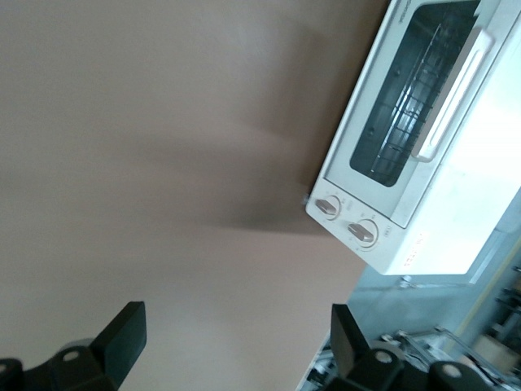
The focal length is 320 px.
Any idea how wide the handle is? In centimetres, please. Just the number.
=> 2.2
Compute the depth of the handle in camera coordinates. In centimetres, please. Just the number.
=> 30.4
